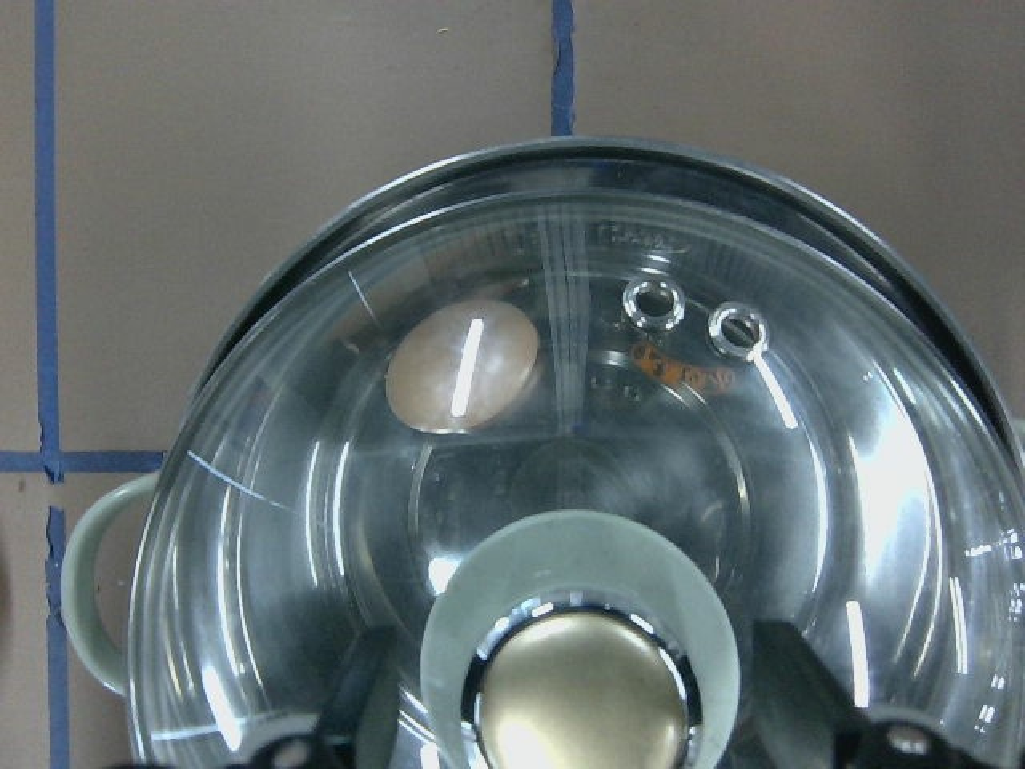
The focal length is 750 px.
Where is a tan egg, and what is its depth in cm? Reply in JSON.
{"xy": [460, 367], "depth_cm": 26.6}
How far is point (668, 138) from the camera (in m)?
0.33
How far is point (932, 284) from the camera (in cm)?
32.2
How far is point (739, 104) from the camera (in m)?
0.33
